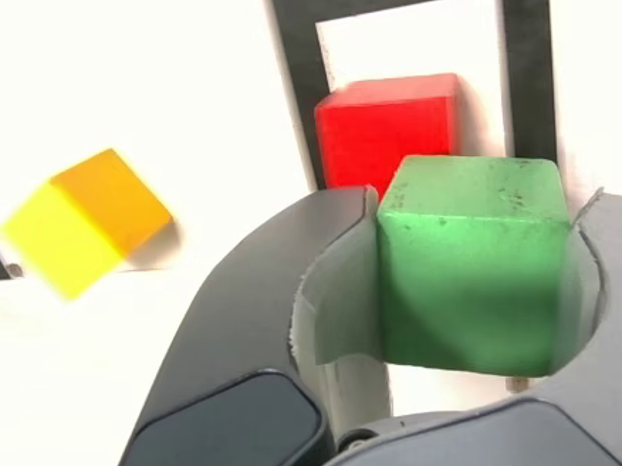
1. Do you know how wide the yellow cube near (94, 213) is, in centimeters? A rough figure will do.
5 cm
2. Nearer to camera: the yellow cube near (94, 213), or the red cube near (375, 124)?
the red cube
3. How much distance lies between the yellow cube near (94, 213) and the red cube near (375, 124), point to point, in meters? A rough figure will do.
0.12 m
